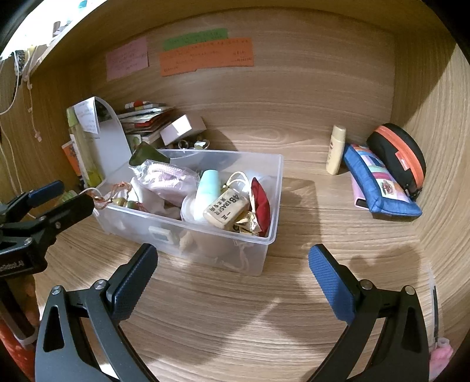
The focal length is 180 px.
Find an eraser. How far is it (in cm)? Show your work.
Position in the image: (225, 207)
Opposite edges: (214, 201), (237, 217)
Apparent size = sqrt((237 - 214)**2 + (217 - 201)**2) = 28 px
Real size ~ 2.6 cm
Depth = focal length * real size / apparent size = 180 * 2.6 / 28 = 16.7 cm
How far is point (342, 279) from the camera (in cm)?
6.7
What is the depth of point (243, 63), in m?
0.290
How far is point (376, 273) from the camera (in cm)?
16.1
